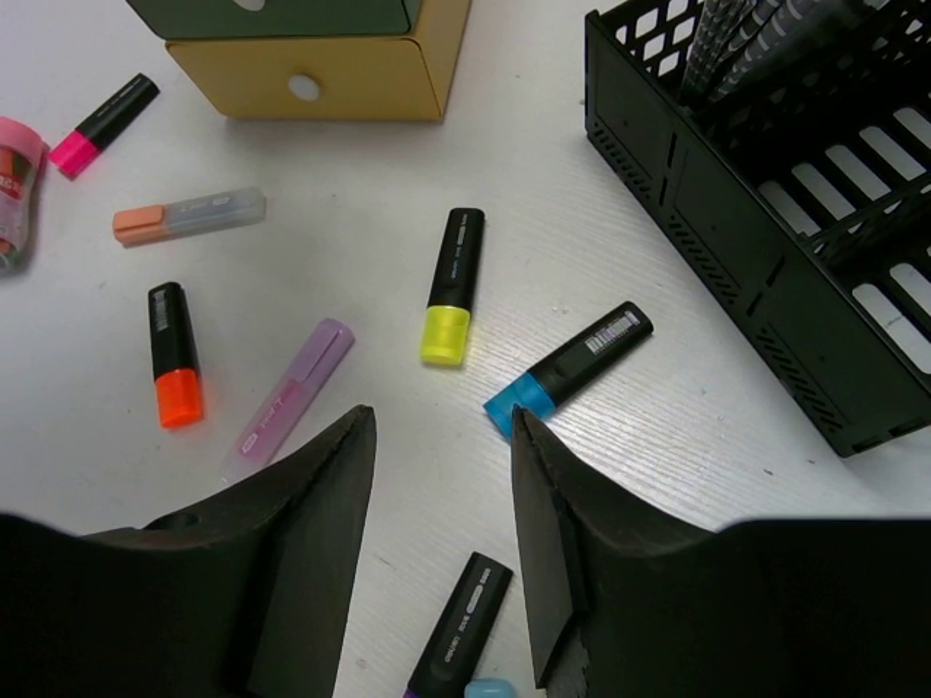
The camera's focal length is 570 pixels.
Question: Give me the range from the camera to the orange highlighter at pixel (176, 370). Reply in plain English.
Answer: The orange highlighter at pixel (176, 370) sits about 367 millimetres away.

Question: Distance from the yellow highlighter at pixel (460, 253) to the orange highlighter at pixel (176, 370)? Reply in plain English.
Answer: It comes to 198 millimetres.

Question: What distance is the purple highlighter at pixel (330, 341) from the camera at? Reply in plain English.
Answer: Somewhere near 352 millimetres.

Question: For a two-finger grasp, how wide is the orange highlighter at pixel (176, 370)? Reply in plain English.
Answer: It measures about 27 millimetres.

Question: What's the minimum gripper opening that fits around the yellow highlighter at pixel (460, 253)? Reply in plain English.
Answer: Somewhere near 25 millimetres.

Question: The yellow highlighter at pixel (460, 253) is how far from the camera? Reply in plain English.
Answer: The camera is 357 millimetres from the yellow highlighter at pixel (460, 253).

